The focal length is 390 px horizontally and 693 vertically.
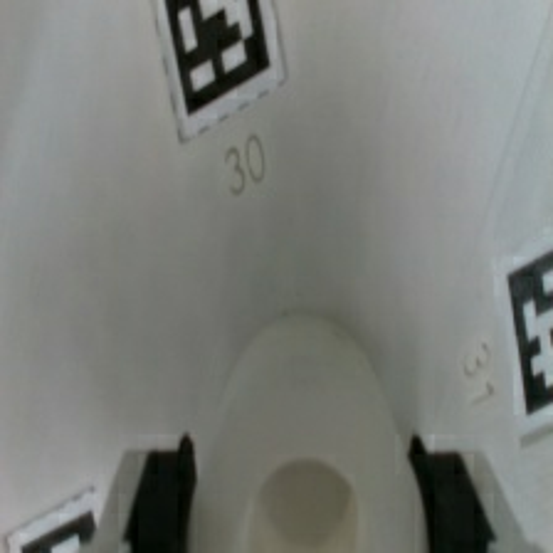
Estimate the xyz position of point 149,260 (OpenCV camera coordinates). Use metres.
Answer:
(-0.030, -0.002, 0.090)

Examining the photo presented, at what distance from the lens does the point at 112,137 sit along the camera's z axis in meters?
0.087

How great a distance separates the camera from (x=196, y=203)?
88mm

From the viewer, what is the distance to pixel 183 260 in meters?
0.090

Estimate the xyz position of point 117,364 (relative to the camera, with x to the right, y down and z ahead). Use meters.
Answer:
(-0.039, 0.012, 0.093)

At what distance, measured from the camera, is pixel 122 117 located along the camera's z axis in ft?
0.287

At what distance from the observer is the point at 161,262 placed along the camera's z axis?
0.295 ft

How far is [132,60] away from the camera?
0.287 ft

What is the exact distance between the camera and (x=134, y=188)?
8.9cm

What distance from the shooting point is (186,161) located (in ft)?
0.286

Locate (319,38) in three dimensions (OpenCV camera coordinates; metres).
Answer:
(0.008, -0.028, 0.083)

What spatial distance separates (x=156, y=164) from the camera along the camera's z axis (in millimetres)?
88
